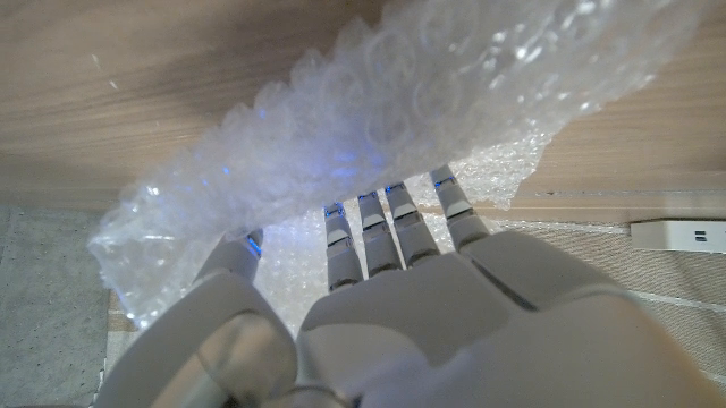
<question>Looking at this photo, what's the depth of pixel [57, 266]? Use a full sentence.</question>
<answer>The z-distance from the camera to pixel [57, 266] is 676 mm.</answer>
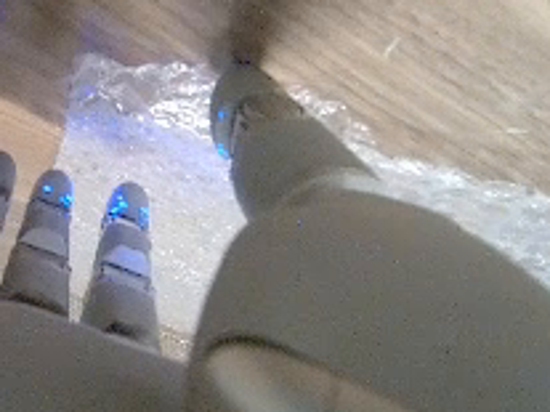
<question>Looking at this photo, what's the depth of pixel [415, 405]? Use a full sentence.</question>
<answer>The z-distance from the camera to pixel [415, 405] is 51 mm.</answer>
